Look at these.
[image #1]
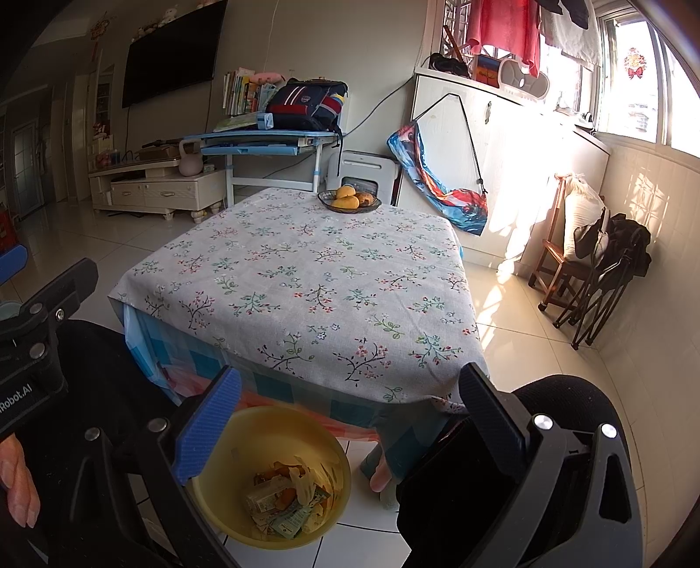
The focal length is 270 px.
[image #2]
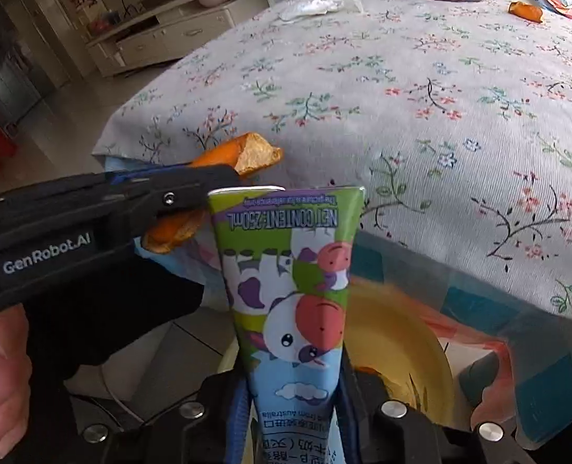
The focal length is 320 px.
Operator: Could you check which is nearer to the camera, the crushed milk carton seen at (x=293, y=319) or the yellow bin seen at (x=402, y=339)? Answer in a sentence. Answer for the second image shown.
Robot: The crushed milk carton is closer.
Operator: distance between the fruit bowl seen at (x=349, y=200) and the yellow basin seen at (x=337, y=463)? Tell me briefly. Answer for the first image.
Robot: About 0.512 m, straight-line.
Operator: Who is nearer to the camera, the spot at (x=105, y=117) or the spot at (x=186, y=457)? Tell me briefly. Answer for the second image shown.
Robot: Should be the spot at (x=186, y=457).
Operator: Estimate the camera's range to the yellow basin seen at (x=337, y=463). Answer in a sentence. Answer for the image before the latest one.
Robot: It's roughly 0.330 m from the lens.
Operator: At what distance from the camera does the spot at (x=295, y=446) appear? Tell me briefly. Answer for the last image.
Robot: Somewhere near 0.089 m.
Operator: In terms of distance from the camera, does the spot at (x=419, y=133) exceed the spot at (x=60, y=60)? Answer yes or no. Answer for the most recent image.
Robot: no
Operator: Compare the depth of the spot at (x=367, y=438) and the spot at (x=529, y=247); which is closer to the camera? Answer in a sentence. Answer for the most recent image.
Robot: The spot at (x=367, y=438) is nearer.
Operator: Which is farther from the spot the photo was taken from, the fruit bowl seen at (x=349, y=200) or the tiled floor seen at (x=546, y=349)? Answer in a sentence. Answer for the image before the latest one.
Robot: The tiled floor lies farther out.
